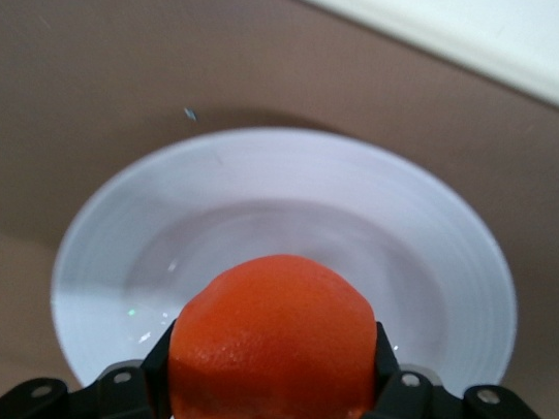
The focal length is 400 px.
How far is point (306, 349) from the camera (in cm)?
11.5
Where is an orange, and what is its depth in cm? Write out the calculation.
Position in the image: (273, 348)
Endpoints: (169, 349), (374, 349)
Apparent span = 374 - 169 = 205 px
True span: about 6.3 cm
Distance from the camera = focal length * true span / apparent span = 400 * 6.3 / 205 = 12.3 cm
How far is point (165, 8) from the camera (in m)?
0.161
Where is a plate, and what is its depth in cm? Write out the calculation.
Position in the image: (220, 200)
Endpoints: (59, 252), (506, 265)
Apparent span = sqrt((506 - 59)^2 + (265 - 252)^2) = 447 px
True span: about 20.2 cm
Distance from the camera = focal length * true span / apparent span = 400 * 20.2 / 447 = 18.1 cm
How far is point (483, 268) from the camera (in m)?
0.182
